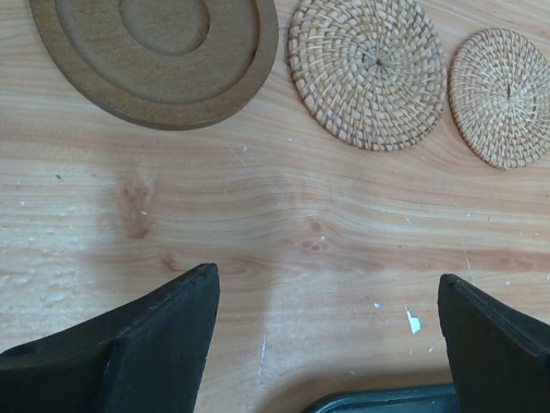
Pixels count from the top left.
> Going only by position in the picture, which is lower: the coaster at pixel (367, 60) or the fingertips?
The fingertips.
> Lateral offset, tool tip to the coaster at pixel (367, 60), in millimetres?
20 mm right.
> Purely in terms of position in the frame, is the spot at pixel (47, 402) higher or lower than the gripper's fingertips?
Lower.
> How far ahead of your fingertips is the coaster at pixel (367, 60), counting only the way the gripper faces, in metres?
Around 0.15 m.
